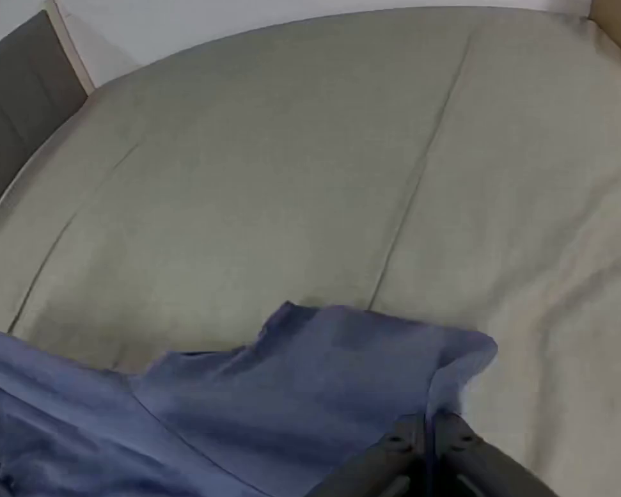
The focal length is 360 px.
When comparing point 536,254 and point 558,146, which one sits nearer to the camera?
point 536,254

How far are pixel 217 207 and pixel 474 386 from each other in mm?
309

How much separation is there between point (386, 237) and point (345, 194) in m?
0.071

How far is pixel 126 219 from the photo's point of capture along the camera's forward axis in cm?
44.5

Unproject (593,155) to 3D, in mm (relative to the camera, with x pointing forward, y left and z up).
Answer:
(296, -292, 108)

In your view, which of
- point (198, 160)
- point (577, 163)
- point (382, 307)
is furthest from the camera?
point (198, 160)

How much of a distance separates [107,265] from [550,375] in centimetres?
45.8

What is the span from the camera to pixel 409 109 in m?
0.417

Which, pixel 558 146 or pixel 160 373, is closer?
pixel 160 373

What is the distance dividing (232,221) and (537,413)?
31.9 cm

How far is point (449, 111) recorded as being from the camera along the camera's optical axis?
0.396 m

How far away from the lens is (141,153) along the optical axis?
0.551 meters

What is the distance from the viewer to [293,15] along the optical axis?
82.0 cm

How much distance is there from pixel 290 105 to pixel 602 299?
452 mm

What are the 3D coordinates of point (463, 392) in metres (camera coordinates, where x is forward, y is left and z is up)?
(0.205, -0.094, -0.093)

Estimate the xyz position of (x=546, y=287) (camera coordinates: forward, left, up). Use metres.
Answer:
(0.228, -0.173, -0.028)

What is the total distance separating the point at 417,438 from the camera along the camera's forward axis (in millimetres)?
85

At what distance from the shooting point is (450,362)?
0.214 meters

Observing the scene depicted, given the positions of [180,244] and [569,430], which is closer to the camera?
[569,430]

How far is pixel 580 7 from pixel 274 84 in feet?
2.460

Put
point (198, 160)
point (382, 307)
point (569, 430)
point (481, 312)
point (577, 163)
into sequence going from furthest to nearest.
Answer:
point (198, 160) > point (577, 163) > point (382, 307) > point (481, 312) > point (569, 430)

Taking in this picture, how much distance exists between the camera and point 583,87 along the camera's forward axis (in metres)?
0.381

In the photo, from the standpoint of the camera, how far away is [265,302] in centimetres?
29.7
